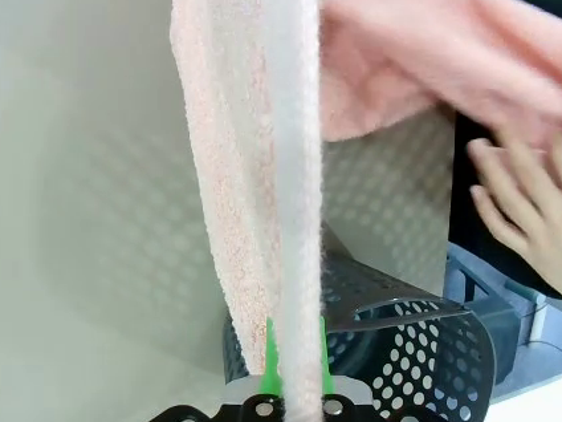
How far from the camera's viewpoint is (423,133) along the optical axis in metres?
0.525

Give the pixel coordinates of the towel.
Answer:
(251, 137)

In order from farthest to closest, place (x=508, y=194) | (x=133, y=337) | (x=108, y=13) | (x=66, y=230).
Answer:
(x=133, y=337)
(x=66, y=230)
(x=108, y=13)
(x=508, y=194)

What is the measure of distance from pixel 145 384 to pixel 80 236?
184mm

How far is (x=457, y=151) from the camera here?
0.556 meters

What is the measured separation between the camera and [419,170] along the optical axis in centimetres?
53.4

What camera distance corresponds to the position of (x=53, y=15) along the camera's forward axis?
0.399m

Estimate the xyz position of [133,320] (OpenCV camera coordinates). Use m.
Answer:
(-0.157, 0.116, 0.485)

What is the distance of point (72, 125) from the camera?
428mm

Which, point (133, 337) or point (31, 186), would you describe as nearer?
point (31, 186)

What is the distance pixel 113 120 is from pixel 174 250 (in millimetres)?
145

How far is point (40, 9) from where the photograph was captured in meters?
0.394

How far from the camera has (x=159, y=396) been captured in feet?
1.679

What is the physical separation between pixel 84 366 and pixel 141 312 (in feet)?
0.312

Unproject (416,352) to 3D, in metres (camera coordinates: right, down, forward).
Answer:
(0.150, 0.155, 0.500)

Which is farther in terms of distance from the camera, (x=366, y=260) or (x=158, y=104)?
(x=366, y=260)

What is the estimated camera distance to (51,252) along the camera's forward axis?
17.62 inches

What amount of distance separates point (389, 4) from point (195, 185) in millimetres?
260
